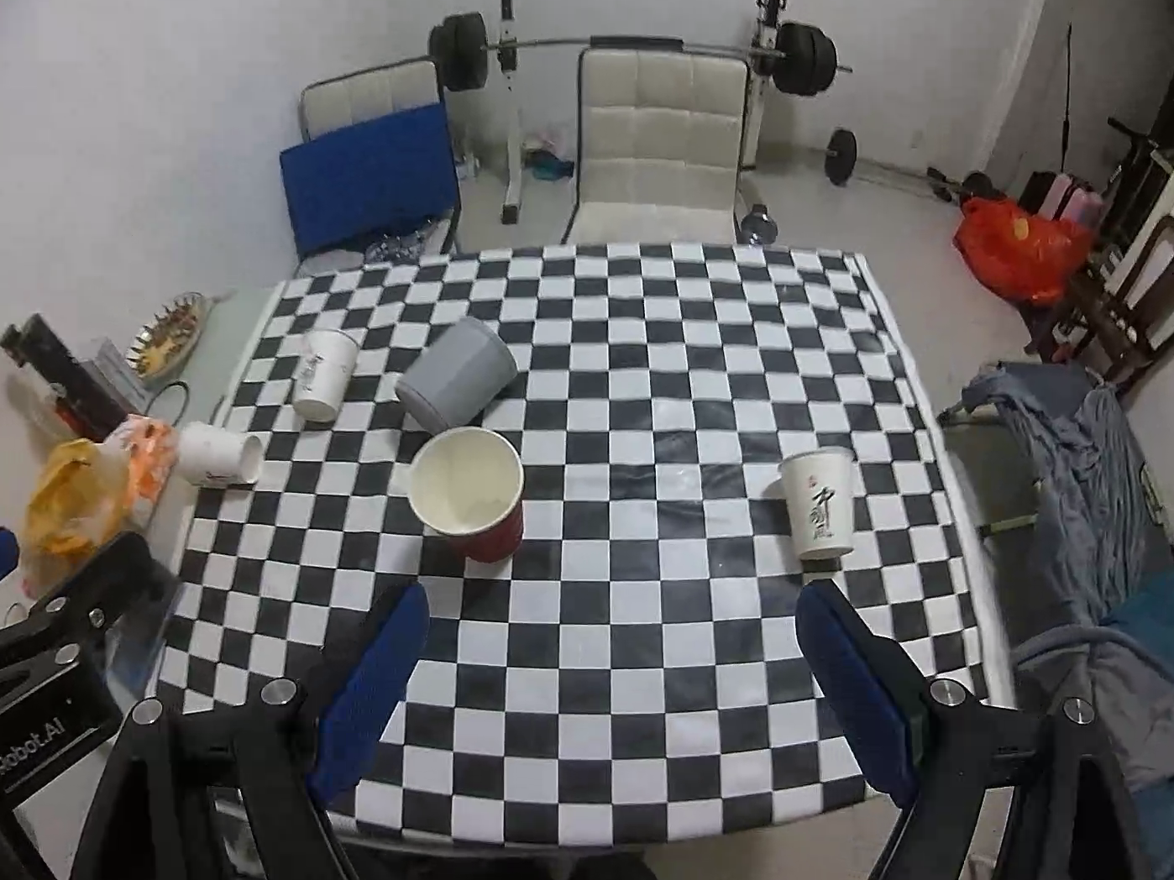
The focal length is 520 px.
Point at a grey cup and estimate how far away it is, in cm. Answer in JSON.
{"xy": [468, 368], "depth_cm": 47.0}
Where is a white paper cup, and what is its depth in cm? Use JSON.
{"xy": [817, 477], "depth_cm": 42.4}
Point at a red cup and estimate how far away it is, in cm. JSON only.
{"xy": [468, 469], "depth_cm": 38.6}
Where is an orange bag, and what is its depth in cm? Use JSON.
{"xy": [1023, 254], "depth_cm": 152.6}
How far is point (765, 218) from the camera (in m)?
1.709
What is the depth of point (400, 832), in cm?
31.3
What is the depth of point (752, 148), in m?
1.922
